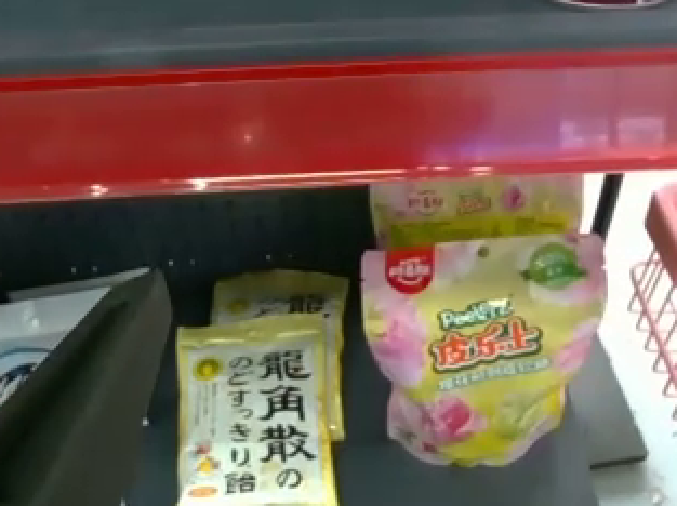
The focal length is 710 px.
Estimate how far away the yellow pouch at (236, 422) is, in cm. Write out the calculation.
Physical size ≈ 11.8 cm
Edges: (180, 427), (322, 417)
Size in the image = √((322 - 180)² + (427 - 417)²) = 142 px
Depth = focal length · physical size / size in the image = 710 · 11.8 / 142 = 59.0 cm
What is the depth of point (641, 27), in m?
0.224
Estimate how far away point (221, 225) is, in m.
0.667
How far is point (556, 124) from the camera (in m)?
0.232
